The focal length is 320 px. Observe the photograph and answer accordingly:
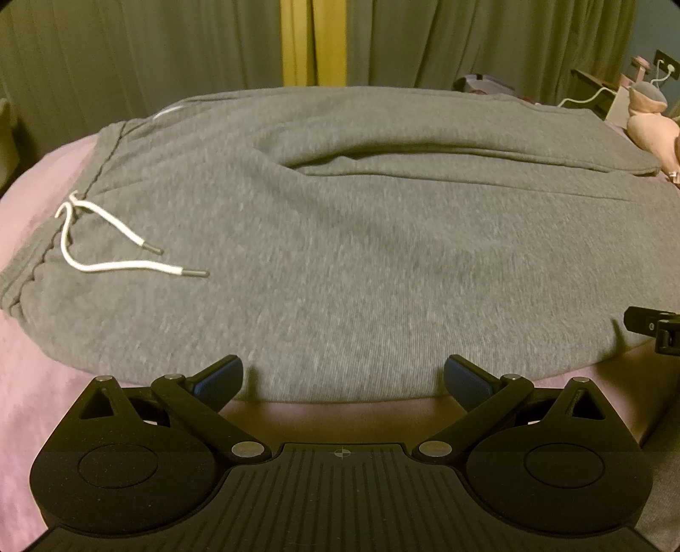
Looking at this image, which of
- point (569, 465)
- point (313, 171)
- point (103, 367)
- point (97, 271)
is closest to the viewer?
point (569, 465)

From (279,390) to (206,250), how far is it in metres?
0.118

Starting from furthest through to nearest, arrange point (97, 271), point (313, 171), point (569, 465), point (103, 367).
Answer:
1. point (313, 171)
2. point (97, 271)
3. point (103, 367)
4. point (569, 465)

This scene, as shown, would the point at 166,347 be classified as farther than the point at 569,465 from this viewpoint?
Yes

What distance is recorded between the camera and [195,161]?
286 millimetres

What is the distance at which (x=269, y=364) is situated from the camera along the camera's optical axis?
16.7cm

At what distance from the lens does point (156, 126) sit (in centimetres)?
36.1

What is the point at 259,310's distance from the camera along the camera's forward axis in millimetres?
185

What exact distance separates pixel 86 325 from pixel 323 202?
0.687ft

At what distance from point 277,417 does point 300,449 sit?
10.1cm

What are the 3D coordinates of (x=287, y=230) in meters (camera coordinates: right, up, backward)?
(-0.042, 0.040, -0.223)

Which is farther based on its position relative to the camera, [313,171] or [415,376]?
[313,171]

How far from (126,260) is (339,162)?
0.667 ft

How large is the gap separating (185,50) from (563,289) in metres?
1.290

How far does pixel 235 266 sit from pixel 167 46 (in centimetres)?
117.6

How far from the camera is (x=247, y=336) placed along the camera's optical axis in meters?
0.175

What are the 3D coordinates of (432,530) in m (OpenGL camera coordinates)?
(0.015, -0.041, -0.039)

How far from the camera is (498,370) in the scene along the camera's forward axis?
0.551ft

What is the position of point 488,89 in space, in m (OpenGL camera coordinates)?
(0.615, 0.839, -1.054)

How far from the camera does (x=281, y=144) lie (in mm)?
296

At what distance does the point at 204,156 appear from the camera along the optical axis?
29.1 centimetres

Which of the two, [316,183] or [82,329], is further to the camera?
[316,183]

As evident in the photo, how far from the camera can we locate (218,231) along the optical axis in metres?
0.223
